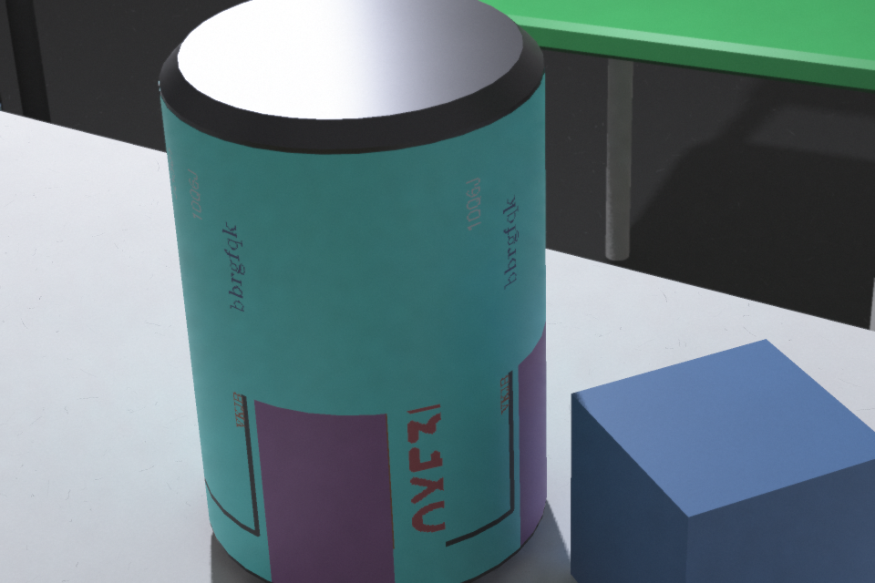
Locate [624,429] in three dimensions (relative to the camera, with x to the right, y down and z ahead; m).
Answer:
(0.036, 0.026, 0.362)

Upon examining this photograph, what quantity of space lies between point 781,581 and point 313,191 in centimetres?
11.4

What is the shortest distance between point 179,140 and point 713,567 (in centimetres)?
12.6

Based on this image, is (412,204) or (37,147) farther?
(37,147)

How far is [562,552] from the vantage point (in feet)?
1.320

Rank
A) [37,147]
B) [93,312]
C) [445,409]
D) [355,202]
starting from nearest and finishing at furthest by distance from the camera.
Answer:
[355,202] → [445,409] → [93,312] → [37,147]

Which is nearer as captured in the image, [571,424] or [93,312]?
[571,424]

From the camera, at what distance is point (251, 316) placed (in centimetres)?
35.6

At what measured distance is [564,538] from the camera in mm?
407

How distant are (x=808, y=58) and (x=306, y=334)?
133.0 centimetres

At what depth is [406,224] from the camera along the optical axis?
342 mm

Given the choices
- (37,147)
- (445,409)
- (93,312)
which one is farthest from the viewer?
(37,147)

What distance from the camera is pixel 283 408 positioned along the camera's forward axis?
364 mm

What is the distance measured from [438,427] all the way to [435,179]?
0.175ft

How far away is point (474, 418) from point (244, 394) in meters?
0.045

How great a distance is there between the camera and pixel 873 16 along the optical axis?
1.687 meters

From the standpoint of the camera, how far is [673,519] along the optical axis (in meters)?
0.344

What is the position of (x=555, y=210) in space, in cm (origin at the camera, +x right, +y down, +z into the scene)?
(14.8, -10.1, 237.2)

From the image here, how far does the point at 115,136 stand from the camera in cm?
260.5

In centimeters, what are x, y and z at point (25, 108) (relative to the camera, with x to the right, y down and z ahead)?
(-43.6, -19.4, 200.9)

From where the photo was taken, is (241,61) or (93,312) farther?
(93,312)

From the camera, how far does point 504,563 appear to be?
400 mm

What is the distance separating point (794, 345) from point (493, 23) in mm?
143
